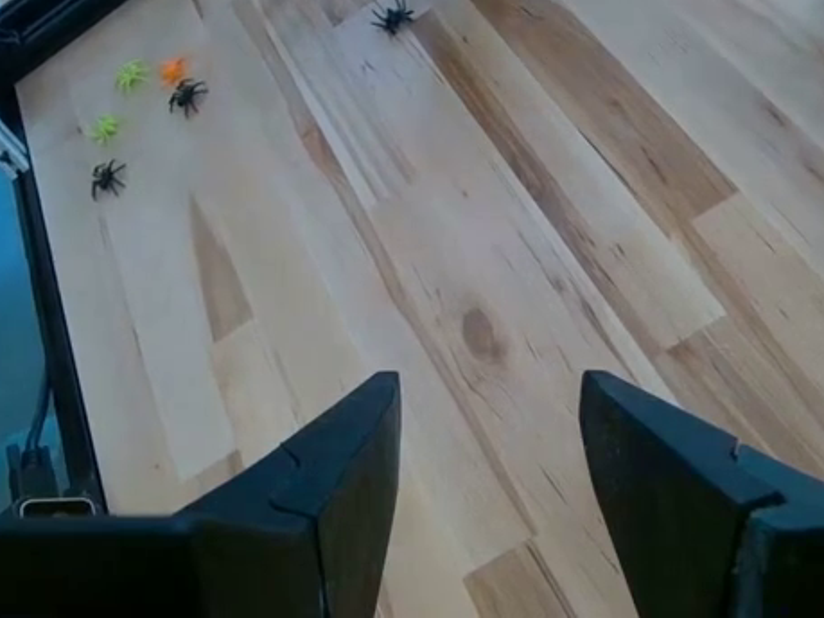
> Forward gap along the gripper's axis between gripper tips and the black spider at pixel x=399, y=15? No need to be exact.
14 inches.
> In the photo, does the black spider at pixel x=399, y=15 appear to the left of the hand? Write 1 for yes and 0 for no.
1
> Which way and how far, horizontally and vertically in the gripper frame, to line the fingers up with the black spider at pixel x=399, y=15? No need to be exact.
Left: 2 inches and up: 4 inches.
